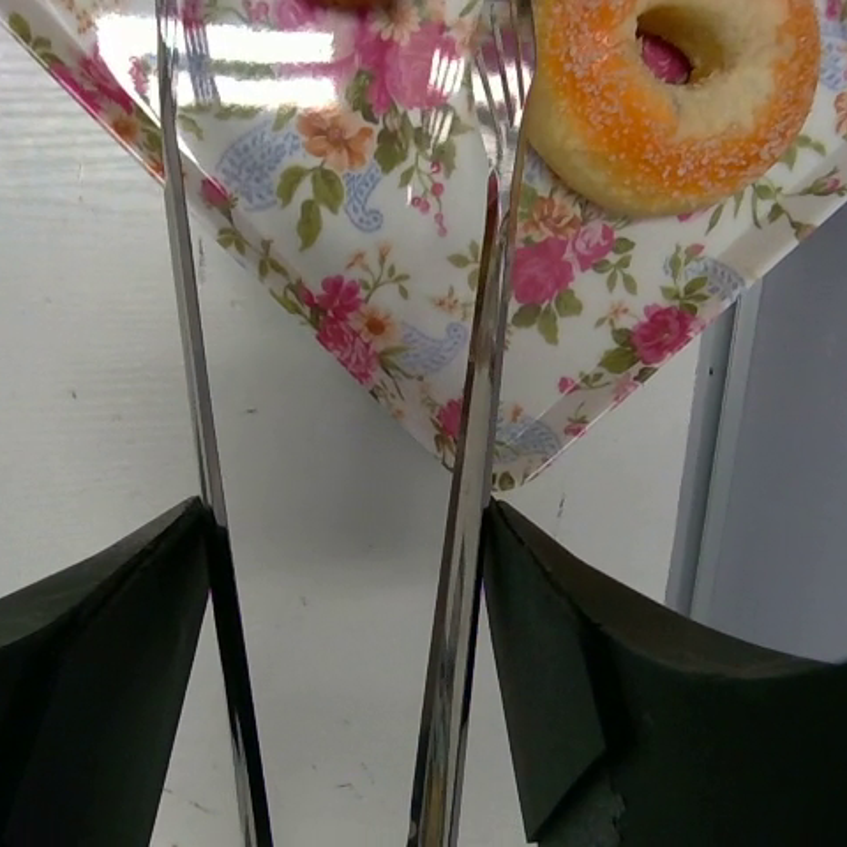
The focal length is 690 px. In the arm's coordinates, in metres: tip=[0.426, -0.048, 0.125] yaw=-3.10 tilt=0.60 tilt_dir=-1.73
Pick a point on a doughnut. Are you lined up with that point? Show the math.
Doughnut: pixel (648, 149)
Going straight down, the gripper lands at: (318, 390)
Gap right in the image ≈ 0.099 m
Gap up in the image ≈ 0.082 m
Image right, in the arm's axes = (cos(yaw), sin(yaw)) = (cos(-3.10), sin(-3.10)) = (-0.999, -0.042)
Image up, in the arm's axes = (-sin(yaw), cos(yaw)) = (0.042, -0.999)
Move = gap right × image right + gap up × image up = 0.099 × (-0.999, -0.042) + 0.082 × (0.042, -0.999) = (-0.095, -0.086) m
Target = tip + move = (0.426, -0.048) + (-0.095, -0.086) = (0.331, -0.134) m
Length of the move = √((-0.095)² + (-0.086)²) = 0.128 m
Lined up (within 0.02 m)? 0.128 ≥ 0.02, so no
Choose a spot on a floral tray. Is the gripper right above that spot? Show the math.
Floral tray: pixel (334, 149)
Going straight down, the gripper lands at: (318, 390)
Gap right in the image ≈ 0.005 m
Gap up in the image ≈ 0.082 m
Image right, in the arm's axes = (cos(yaw), sin(yaw)) = (cos(-3.10), sin(-3.10)) = (-0.999, -0.042)
Image up, in the arm's axes = (-sin(yaw), cos(yaw)) = (0.042, -0.999)
Move = gap right × image right + gap up × image up = 0.005 × (-0.999, -0.042) + 0.082 × (0.042, -0.999) = (-0.002, -0.082) m
Target = tip + move = (0.426, -0.048) + (-0.002, -0.082) = (0.424, -0.130) m
Length of the move = √((-0.002)² + (-0.082)²) = 0.082 m
Lined up (within 0.02 m)? 0.082 ≥ 0.02, so no
